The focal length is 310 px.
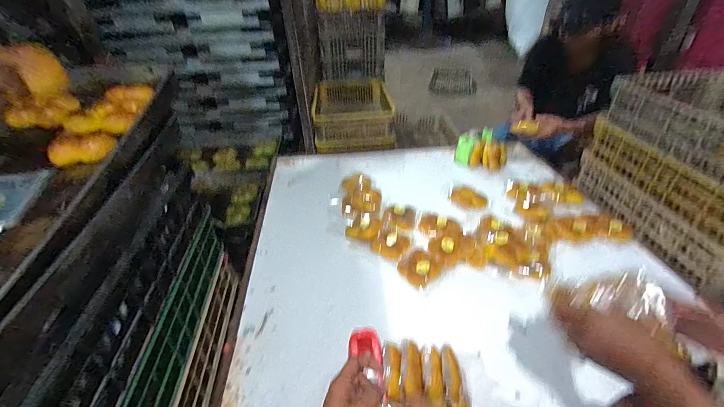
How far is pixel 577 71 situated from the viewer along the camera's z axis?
1395 mm

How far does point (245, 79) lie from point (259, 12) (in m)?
0.34

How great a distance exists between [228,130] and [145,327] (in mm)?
1494

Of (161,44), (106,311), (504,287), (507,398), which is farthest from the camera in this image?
(161,44)

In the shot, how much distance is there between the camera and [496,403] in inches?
25.35

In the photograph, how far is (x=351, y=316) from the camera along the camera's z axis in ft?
2.74

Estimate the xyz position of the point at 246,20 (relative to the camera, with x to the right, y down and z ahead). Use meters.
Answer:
(-0.557, -0.885, 1.519)

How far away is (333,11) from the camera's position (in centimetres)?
190.0

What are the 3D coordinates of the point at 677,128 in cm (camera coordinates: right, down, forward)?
(88.1, -21.1, 87.8)

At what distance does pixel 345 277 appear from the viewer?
3.056 feet

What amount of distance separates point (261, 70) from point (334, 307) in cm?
135.1

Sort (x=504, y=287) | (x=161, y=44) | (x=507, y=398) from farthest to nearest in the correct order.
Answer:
(x=161, y=44) → (x=504, y=287) → (x=507, y=398)

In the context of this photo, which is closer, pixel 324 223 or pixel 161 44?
pixel 324 223

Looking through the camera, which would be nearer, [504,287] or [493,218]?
[504,287]

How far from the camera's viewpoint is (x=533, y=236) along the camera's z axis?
957mm

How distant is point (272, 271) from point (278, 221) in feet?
0.75

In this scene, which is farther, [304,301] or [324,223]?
[324,223]

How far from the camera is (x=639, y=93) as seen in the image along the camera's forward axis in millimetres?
981

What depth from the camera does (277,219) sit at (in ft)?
3.78

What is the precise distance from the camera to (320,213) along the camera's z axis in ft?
3.88

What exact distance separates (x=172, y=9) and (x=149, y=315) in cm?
151.5

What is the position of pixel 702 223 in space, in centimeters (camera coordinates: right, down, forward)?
(90.7, 5.4, 83.8)

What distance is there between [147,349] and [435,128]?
2.23m
